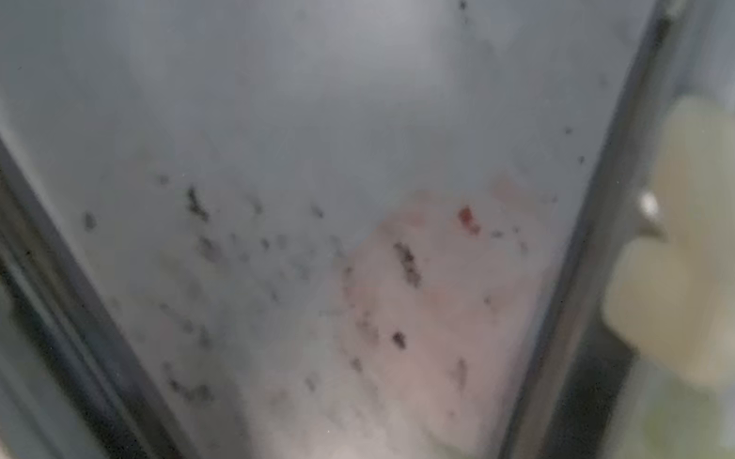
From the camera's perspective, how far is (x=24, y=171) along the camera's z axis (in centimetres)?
8.5

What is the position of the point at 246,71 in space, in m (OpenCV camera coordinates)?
(-0.014, -0.017, 0.078)

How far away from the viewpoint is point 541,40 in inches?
2.82

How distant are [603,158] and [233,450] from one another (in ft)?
0.208

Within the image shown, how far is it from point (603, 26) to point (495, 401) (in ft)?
0.155

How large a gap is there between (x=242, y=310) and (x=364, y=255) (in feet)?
0.059

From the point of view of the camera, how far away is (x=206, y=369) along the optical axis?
0.296 feet

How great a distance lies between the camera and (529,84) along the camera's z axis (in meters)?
0.073

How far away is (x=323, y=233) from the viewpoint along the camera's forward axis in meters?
0.082

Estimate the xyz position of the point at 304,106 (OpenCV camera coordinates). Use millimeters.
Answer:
(-7, -14, 78)

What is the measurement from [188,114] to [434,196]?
0.031 meters

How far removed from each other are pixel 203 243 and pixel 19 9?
33 millimetres

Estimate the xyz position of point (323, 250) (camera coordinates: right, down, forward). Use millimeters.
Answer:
(-5, 3, 83)

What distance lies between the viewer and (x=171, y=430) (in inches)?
3.69

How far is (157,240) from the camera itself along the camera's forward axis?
8.6 centimetres

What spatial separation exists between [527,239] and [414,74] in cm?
2.4

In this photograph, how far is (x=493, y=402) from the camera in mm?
86

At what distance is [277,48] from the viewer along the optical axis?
0.076m
